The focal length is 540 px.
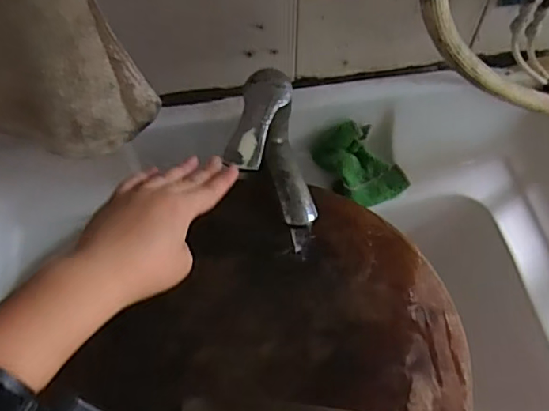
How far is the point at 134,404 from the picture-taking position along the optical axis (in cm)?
45.6

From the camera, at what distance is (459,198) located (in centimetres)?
64.8

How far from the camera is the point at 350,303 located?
0.509 m

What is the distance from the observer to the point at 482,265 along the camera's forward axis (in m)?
0.605

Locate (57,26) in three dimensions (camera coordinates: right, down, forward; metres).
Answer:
(-0.159, -0.131, 0.398)

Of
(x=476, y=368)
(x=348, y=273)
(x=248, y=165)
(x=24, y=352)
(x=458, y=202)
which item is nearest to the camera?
(x=24, y=352)

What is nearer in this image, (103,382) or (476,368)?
(103,382)

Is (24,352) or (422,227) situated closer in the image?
(24,352)

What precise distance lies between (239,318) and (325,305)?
8.1 centimetres

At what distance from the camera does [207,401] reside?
0.460 meters

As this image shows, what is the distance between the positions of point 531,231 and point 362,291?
0.764 feet

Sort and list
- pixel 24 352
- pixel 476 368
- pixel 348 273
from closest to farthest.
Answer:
pixel 24 352 < pixel 348 273 < pixel 476 368

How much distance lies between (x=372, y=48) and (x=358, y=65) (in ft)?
0.079

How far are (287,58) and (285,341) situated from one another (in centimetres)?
29.9

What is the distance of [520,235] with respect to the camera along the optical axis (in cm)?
61.2

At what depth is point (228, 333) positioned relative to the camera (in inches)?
19.64

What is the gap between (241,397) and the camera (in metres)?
0.461

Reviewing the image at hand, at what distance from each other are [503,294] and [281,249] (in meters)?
0.247

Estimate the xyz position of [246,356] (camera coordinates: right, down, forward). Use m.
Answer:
(-0.025, 0.134, 0.482)

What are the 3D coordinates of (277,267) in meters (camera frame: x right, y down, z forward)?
(0.003, 0.062, 0.540)

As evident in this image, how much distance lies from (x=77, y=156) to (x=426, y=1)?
0.339 meters

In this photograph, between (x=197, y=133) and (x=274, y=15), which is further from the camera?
(x=197, y=133)

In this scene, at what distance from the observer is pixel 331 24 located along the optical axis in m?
0.568
